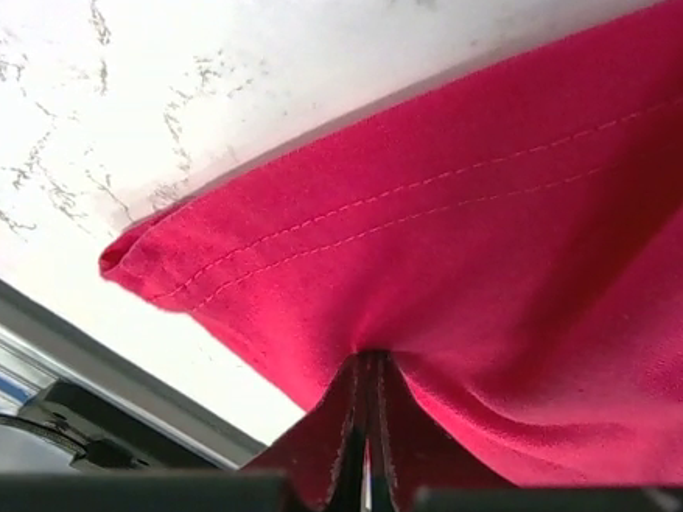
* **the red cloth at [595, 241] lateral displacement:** right 3.7 cm
